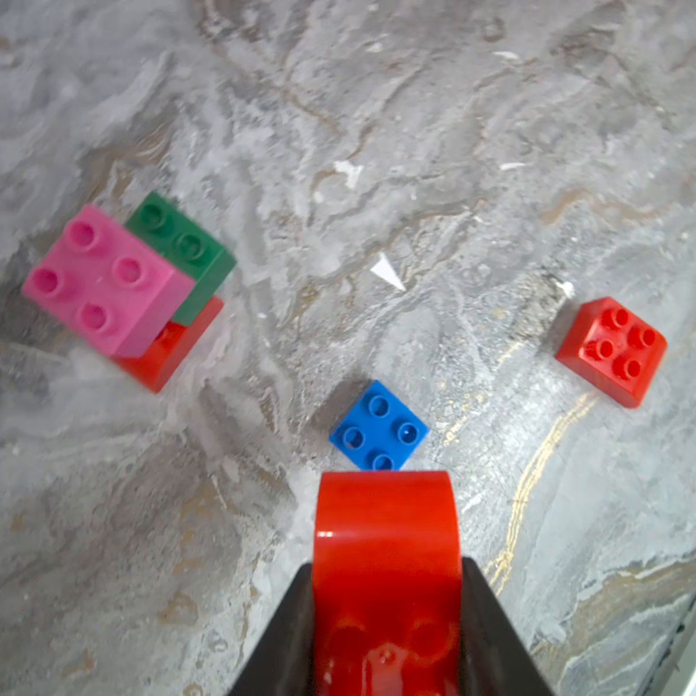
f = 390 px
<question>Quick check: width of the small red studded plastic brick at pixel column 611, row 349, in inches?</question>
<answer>1.7</answer>
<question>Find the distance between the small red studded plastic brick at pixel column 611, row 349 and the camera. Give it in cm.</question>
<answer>18.1</answer>
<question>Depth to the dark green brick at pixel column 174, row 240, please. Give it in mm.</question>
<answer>137</answer>
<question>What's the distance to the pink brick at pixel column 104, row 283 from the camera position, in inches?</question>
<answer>4.6</answer>
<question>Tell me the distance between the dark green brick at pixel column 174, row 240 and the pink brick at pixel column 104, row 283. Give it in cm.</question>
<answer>2.9</answer>
